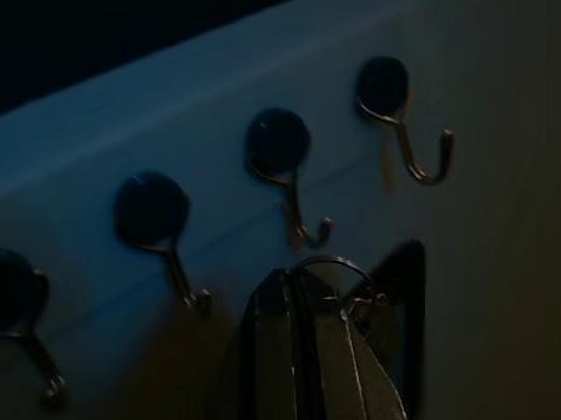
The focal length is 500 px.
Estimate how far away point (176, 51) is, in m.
0.12
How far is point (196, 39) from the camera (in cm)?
12.5
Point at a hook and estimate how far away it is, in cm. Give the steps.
Position in the image: (279, 138)
Edge pixels: (268, 109), (302, 241)
Size in pixels = √((302 − 268)² + (241 − 109)²) = 136 px
Physical size ≈ 4.1 cm
Distance from the camera = focal length × physical size ÷ size in pixels = 500 × 4.1 ÷ 136 = 15.1 cm
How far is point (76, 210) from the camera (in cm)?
11.4
